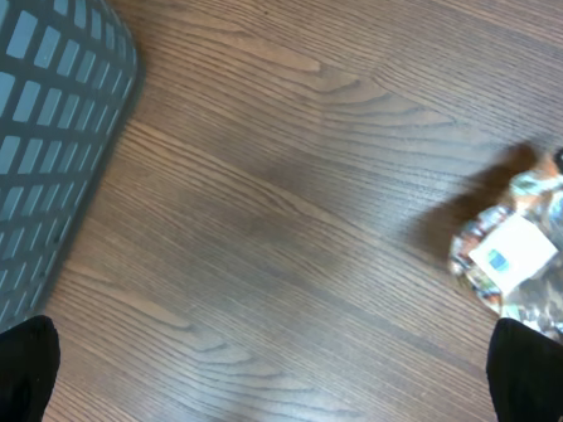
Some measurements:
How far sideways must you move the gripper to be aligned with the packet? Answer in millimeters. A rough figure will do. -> Right 199 millimeters
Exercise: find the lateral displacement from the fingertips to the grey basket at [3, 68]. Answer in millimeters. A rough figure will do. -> Left 153 millimeters
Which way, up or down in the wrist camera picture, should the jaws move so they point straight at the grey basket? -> Up
